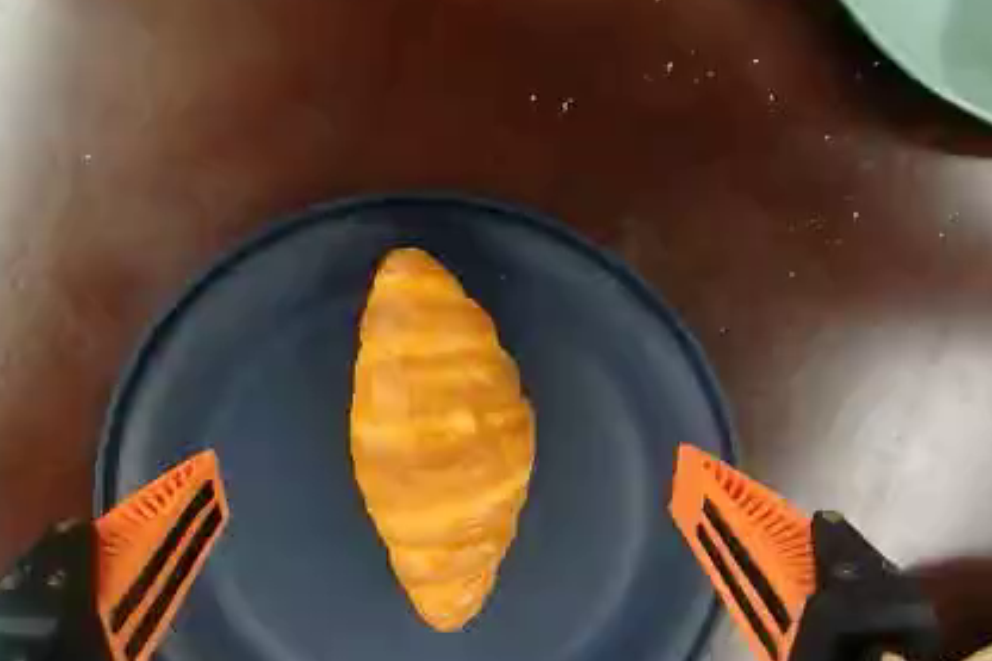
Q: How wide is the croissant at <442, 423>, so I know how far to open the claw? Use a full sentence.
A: To grasp the croissant at <442, 423>, the gripper must open about 61 millimetres.
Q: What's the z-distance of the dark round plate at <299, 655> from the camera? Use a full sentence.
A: From the lens, the dark round plate at <299, 655> is about 246 millimetres away.
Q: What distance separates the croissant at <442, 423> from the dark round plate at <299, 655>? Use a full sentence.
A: The distance of the croissant at <442, 423> from the dark round plate at <299, 655> is about 139 millimetres.
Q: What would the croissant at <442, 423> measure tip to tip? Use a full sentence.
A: Measured along its longest side, the croissant at <442, 423> is about 131 millimetres.
